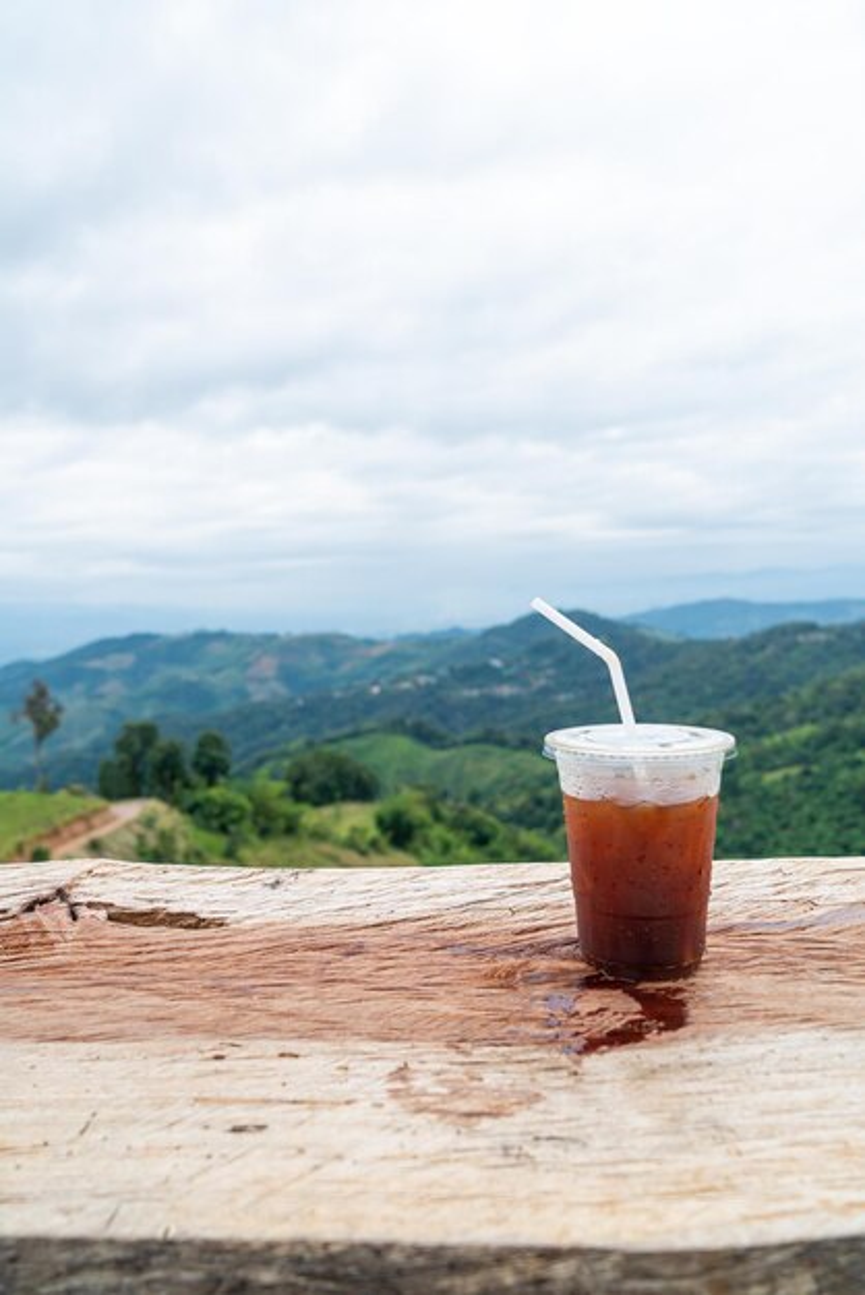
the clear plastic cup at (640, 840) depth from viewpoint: 0.845 m.
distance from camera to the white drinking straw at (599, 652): 0.848 m.
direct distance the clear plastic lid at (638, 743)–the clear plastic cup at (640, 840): 0.049 m.
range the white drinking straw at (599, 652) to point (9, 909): 0.334 m.
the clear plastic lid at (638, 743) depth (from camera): 0.844 m.
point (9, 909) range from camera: 0.866 m.
